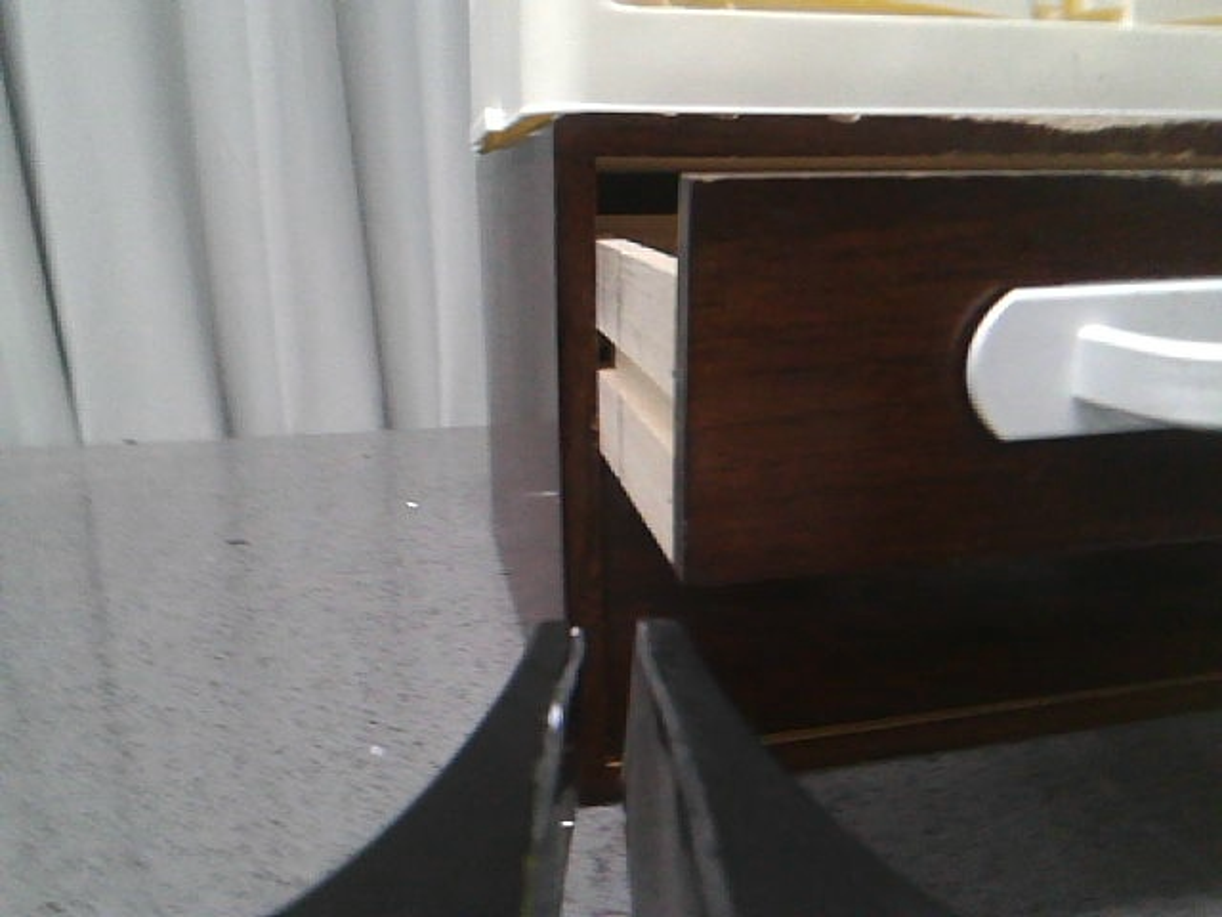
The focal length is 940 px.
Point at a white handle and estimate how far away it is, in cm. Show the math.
Position in the image: (1100, 362)
Opposite edges: (1090, 285), (1098, 432)
Size in pixels = √((1098 - 1090)² + (432 - 285)²) = 147 px
True size ≈ 2.9 cm
Distance from the camera = focal length × true size / size in pixels = 940 × 2.9 / 147 = 18.5 cm
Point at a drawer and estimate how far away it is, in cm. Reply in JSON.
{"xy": [842, 459], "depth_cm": 18.7}
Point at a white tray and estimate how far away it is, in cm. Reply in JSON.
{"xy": [802, 58], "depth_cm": 27.1}
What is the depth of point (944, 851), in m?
0.287
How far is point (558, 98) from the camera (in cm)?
26.1
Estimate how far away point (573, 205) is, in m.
0.262
